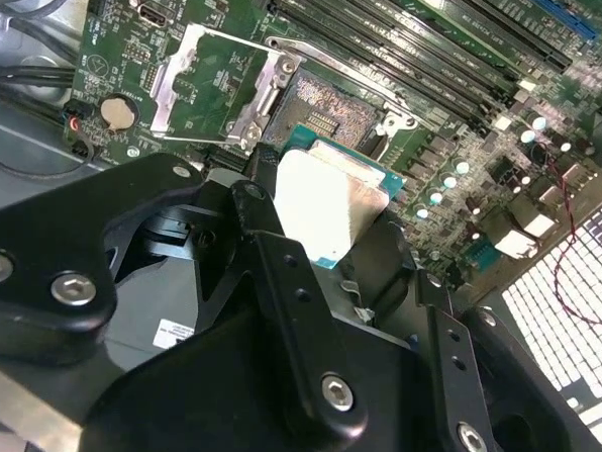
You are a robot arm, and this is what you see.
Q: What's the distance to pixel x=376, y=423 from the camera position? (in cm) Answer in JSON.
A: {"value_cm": 6.9}
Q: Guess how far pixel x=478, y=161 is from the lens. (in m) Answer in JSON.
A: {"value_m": 0.260}
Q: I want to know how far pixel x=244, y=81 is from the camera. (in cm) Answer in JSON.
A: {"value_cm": 23.2}
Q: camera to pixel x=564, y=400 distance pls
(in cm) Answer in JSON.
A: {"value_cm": 9.2}
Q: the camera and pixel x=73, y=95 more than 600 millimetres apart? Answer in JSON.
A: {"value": false}
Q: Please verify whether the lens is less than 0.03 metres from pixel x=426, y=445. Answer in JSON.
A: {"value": false}
